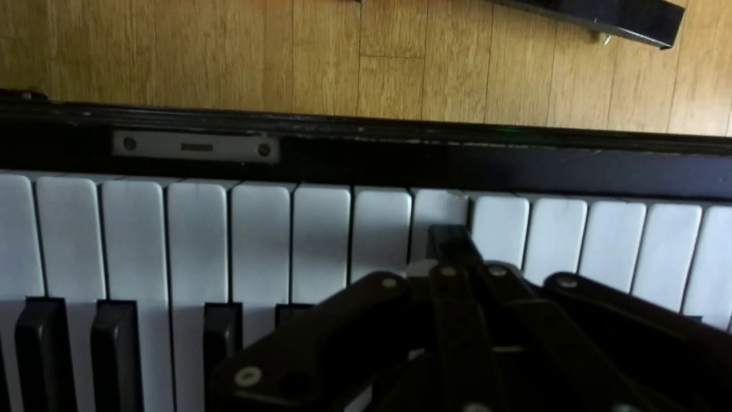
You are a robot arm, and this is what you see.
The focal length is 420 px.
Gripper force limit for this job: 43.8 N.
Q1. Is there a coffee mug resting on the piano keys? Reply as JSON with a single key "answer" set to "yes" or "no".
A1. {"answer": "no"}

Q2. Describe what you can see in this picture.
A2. A black gripper reaches over the black and white keys of a piano keyboard, with a wooden floor visible beyond it.

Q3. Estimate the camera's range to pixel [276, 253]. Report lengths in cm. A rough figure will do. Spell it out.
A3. Sixteen centimetres

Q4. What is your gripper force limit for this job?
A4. 43.8 N

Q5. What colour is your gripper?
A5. Black

